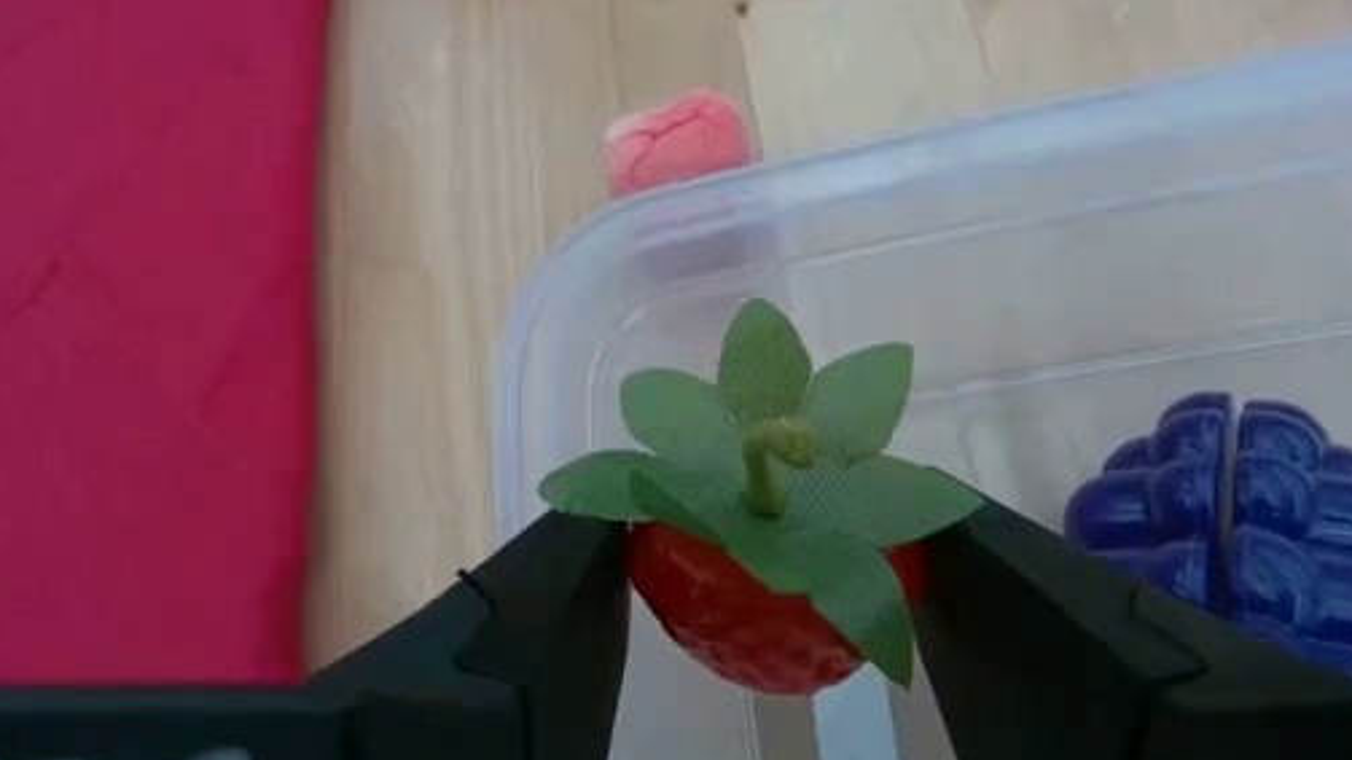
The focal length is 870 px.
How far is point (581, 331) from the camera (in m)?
0.118
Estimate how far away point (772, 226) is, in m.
0.120
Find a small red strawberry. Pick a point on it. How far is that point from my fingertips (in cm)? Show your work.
Where the fingertips would meet: at (765, 504), depth ≈ 10.9 cm
Small red strawberry: at (780, 516), depth ≈ 8.3 cm
Ahead = object depth − fingertip depth = 8.3 − 10.9 = -2.6 cm
Right of the fingertips ≈ -0.1 cm
Down from the fingertips ≈ -0.3 cm
Straight-line distance = √(ahead² + right² + down²) = √((-2.6)² + (-0.1)² + (-0.3)²) = 2.6 cm
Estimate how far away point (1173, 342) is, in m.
0.149
